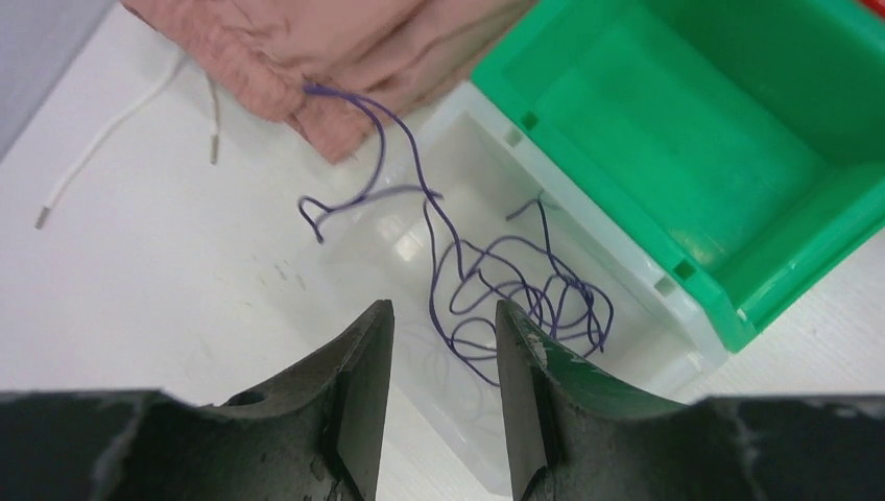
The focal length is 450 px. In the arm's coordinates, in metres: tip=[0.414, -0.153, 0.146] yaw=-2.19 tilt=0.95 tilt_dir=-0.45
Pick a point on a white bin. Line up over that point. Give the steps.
White bin: at (342, 273)
Where the gripper would land: (495, 292)
Offset right in the image ≈ -0.068 m
Offset up in the image ≈ 0.011 m
Image right, in the arm's axes = (cos(yaw), sin(yaw)) = (cos(-2.19), sin(-2.19)) = (-0.580, -0.814)
Image up, in the arm's axes = (-sin(yaw), cos(yaw)) = (0.814, -0.580)
Move = offset right × image right + offset up × image up = -0.068 × (-0.580, -0.814) + 0.011 × (0.814, -0.580) = (0.048, 0.049) m
Goal = tip + move = (0.414, -0.153) + (0.048, 0.049) = (0.462, -0.104) m
Length of the move = √(0.048² + 0.049²) = 0.069 m
Lined up before moving (within 0.02 m)? 0.069 ≥ 0.02, so no
